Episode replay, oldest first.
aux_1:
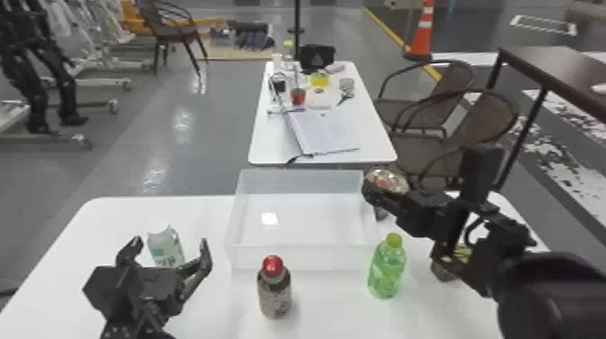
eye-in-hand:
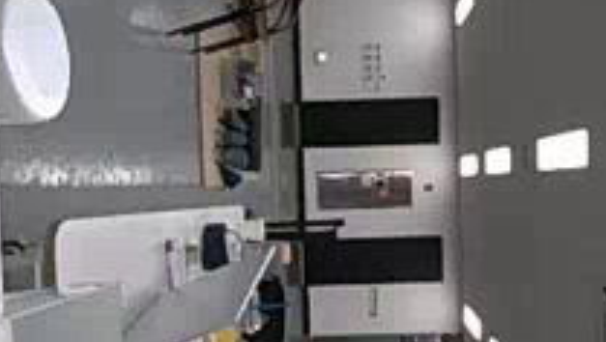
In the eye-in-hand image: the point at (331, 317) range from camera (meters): 7.95
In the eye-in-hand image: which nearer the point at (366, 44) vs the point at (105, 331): point at (105, 331)
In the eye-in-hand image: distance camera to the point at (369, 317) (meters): 8.05
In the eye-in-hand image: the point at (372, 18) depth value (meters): 8.44
